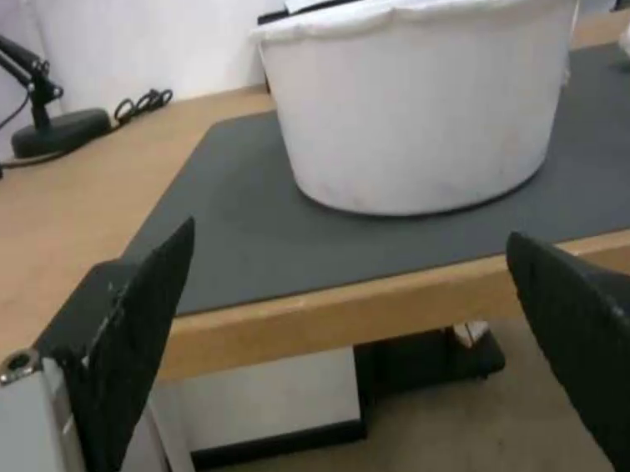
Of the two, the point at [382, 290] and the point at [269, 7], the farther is the point at [269, 7].
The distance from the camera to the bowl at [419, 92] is 22 cm.
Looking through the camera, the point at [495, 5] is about 20 cm away.
